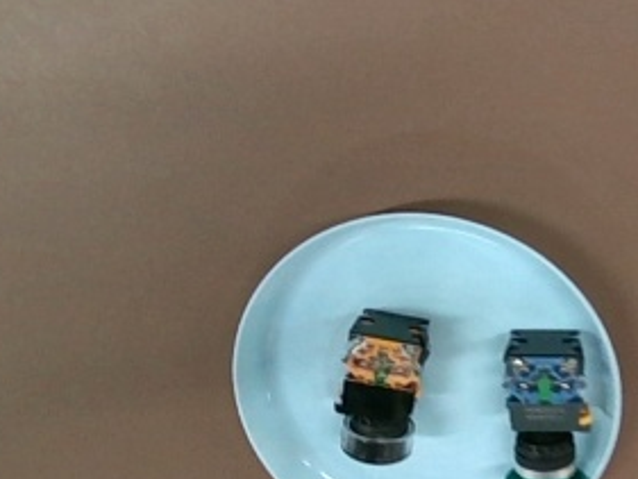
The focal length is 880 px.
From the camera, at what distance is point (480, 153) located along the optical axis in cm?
37.8

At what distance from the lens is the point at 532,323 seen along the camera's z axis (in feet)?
1.291

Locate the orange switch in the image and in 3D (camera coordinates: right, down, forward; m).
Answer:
(387,382), at (0.031, 0.064, 0.393)

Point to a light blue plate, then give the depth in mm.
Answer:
(296,425), 447 mm

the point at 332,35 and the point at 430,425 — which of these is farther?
the point at 430,425

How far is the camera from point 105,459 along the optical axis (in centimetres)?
49.4

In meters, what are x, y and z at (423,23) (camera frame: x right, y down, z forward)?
(0.044, -0.089, 0.367)

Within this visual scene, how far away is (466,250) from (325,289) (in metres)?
0.070

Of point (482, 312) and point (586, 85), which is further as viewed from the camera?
point (482, 312)

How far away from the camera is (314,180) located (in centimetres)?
40.5

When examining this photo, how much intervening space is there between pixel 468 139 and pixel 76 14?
0.178 meters

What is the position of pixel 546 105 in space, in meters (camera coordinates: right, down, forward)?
(0.095, -0.057, 0.363)

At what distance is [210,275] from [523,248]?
0.504 ft

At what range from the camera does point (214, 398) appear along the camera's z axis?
0.461m

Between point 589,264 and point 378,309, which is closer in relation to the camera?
point 589,264

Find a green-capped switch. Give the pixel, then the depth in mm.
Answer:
(548, 407), 376 mm

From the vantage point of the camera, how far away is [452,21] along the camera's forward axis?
0.363 metres

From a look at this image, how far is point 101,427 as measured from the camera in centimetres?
48.7

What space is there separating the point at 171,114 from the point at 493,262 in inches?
6.21

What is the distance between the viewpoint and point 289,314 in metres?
0.426
